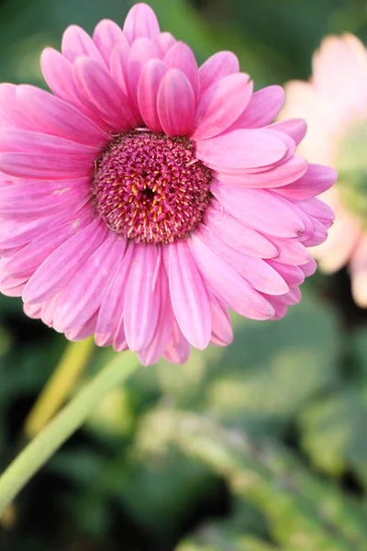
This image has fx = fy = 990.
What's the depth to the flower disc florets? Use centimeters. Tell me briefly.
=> 27.7 cm or so.
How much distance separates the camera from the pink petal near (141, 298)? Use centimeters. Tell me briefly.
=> 25.6 cm, roughly.
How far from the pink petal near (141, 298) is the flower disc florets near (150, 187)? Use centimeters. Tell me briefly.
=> ~3.7 cm
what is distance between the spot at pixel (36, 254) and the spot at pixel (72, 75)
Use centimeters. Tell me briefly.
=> It's about 4.6 cm.
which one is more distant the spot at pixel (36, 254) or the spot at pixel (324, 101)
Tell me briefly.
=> I think the spot at pixel (324, 101).
